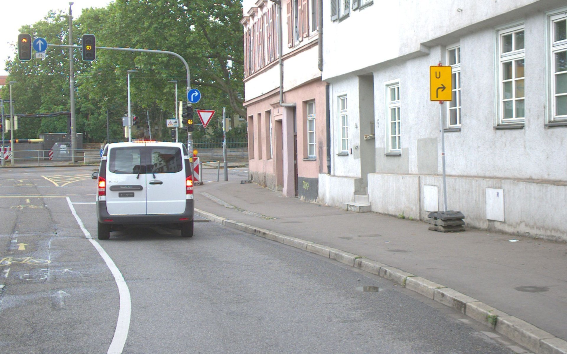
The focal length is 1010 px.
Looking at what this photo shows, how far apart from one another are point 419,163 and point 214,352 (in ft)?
45.8

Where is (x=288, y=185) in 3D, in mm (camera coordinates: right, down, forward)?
(267, 424, 36184)

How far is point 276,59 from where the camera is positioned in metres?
37.2

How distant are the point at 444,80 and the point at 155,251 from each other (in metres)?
5.90

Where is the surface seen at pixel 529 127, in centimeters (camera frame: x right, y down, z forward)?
(404, -75, 1651)

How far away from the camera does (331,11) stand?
28.4 metres

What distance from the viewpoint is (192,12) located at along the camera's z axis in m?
66.2

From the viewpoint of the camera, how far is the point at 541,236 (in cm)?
1564

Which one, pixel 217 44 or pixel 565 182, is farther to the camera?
pixel 217 44

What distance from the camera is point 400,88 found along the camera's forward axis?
2331cm

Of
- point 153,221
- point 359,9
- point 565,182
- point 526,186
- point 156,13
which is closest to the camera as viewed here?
point 565,182

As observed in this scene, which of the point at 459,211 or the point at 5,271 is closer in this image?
the point at 5,271

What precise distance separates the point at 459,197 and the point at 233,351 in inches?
462

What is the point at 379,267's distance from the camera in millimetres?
13296

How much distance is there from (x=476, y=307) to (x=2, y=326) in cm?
445

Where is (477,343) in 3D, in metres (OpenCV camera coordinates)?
(1.64, 1.41, 8.43)

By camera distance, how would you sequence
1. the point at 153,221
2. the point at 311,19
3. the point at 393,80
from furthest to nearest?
the point at 311,19, the point at 393,80, the point at 153,221

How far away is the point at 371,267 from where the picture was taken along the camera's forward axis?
44.8 feet

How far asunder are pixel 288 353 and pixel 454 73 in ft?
35.7

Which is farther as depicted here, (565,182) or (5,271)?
(565,182)

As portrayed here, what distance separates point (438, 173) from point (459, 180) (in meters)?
1.49

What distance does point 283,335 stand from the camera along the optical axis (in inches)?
346

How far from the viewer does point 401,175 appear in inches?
907
